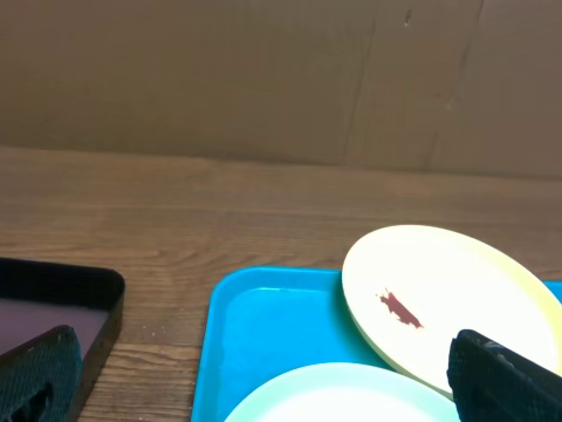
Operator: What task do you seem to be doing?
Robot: Handling plates at a tray
Operator: From the jaws, how far left or right is the point at <474, 294>?
Robot: right 19.6 centimetres
Operator: Am I, at my fingertips, closer than 40 centimetres to the tray at <264, 334>?
Robot: yes
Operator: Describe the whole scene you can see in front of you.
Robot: A wooden surface holds a bright blue tray with two pale, round plates in or over it, one of them marked with a reddish-brown stain. A black-rimmed open container sits on the left, and a plain brownish panel is behind. Your dark gripper fingers show at the lower left and right edges.
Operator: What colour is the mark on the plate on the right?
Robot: The mark is reddish-brown.
